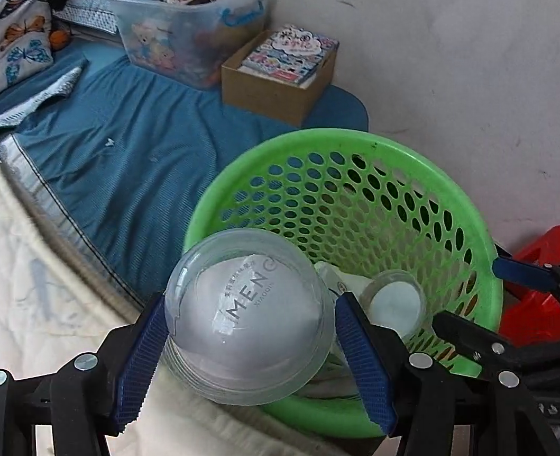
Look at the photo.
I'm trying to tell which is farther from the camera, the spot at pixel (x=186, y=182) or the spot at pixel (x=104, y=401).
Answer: the spot at pixel (x=186, y=182)
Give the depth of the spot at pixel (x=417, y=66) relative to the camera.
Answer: ~68.9 centimetres
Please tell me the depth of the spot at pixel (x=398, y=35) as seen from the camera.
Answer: ~65.9 centimetres
